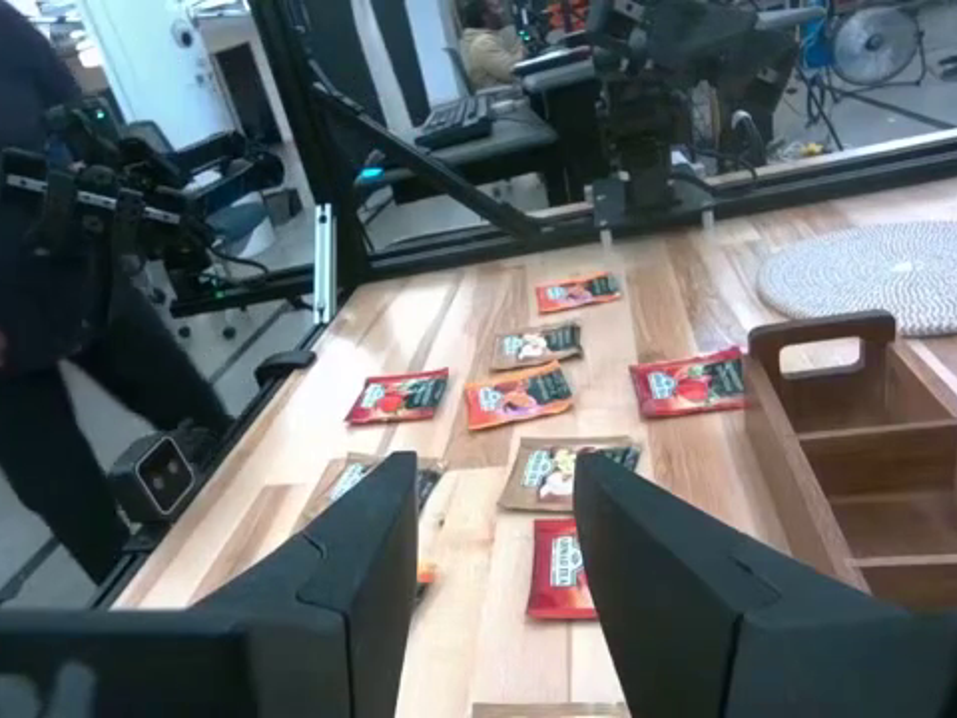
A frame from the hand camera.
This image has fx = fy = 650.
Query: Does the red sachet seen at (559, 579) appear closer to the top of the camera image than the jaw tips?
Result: no
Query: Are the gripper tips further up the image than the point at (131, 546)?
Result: yes
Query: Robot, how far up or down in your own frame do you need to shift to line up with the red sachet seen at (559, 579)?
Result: down: 15.1 cm
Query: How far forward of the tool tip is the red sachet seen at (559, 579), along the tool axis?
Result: 16.0 cm
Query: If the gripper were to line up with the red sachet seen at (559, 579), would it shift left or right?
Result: right
